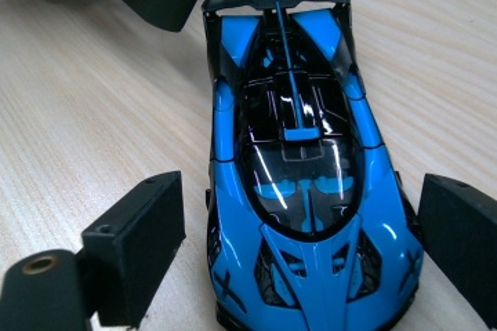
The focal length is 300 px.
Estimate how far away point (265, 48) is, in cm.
12.6
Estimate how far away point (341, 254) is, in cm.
9.1
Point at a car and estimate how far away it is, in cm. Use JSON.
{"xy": [316, 250], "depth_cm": 9.1}
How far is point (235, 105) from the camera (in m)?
0.12
